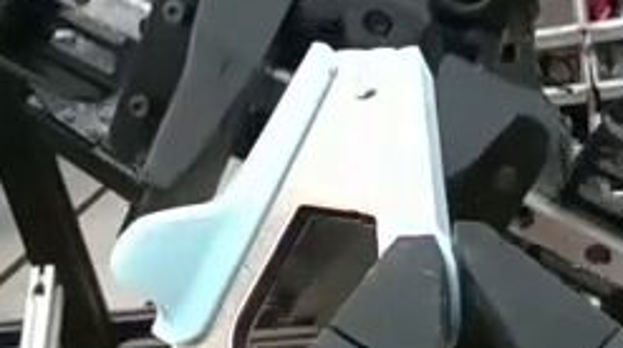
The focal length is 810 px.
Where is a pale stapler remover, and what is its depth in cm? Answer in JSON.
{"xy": [306, 205], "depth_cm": 12.4}
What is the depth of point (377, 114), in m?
0.126
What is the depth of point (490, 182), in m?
0.177
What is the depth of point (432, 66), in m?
0.204
